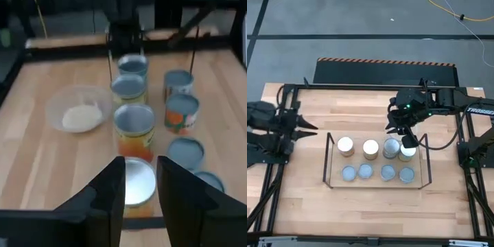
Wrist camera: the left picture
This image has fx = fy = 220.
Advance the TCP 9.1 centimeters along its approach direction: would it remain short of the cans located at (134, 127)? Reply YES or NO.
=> YES.
